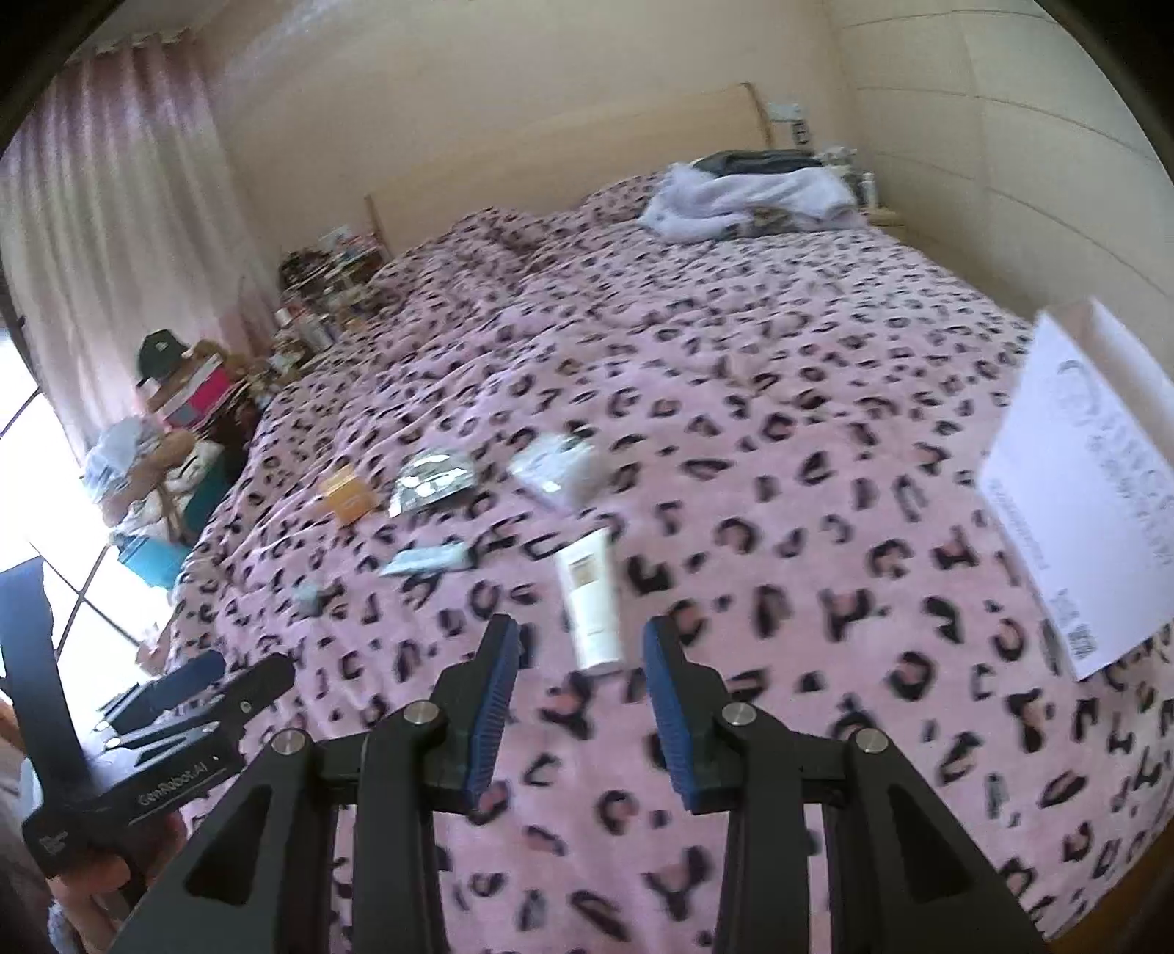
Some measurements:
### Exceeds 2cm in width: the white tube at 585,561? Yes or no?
yes

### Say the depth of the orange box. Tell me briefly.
The camera is 48.2cm from the orange box.

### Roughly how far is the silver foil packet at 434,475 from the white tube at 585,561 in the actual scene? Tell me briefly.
My estimate is 21.2cm.

